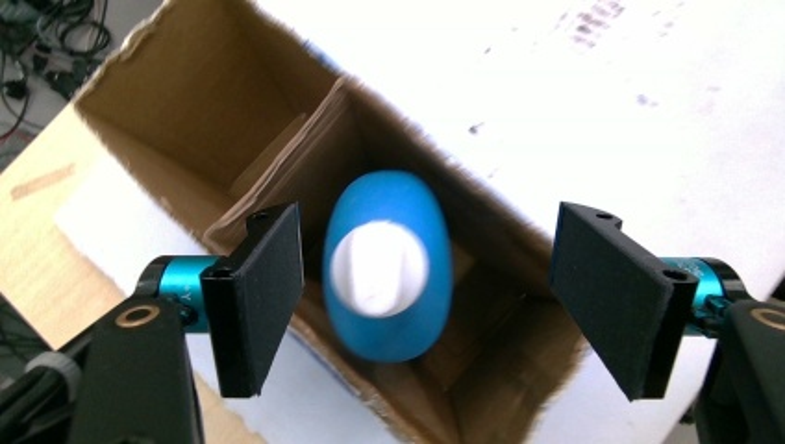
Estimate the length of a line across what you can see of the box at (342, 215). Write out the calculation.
True size ≈ 26.2 cm
Opposite edges: (144, 27), (543, 405)
Apparent size = sqrt((543 - 144)^2 + (405 - 27)^2) = 550 px
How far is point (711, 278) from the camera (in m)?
0.078
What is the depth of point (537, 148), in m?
0.340
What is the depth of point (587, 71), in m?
0.351
